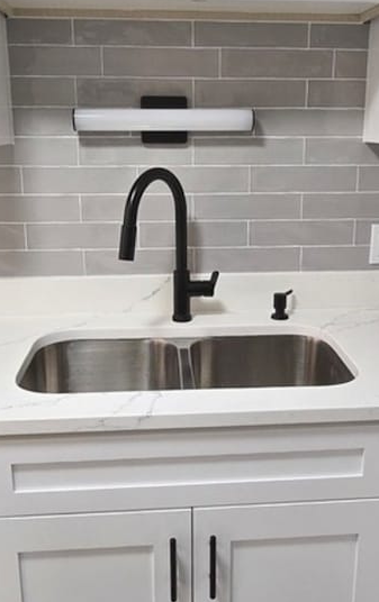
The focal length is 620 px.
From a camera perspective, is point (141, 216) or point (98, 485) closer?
point (98, 485)

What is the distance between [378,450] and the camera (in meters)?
1.23

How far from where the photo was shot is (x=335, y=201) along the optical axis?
1.69 meters

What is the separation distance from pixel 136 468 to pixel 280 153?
909mm

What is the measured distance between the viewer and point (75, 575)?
4.15 ft

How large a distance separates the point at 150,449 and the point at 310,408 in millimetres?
316

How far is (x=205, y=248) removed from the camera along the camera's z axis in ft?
5.58

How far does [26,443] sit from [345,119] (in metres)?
1.14

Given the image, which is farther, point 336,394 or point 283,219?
point 283,219

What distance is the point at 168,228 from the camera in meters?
1.68

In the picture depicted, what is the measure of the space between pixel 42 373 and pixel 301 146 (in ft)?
2.96

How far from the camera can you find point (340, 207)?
169cm

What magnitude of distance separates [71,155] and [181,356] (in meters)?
0.60

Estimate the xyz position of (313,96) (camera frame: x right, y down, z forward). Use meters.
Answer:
(0.33, -0.54, 1.61)

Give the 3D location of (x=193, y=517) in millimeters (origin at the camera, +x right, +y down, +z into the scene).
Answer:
(10, 429, 1248)

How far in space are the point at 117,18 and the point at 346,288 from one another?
0.94 m

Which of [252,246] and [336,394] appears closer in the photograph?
[336,394]

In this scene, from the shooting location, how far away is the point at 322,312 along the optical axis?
5.61 ft

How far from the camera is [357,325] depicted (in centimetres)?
161

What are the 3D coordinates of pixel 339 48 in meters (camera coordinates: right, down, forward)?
(0.39, -0.66, 1.58)

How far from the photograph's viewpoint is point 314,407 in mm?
1176
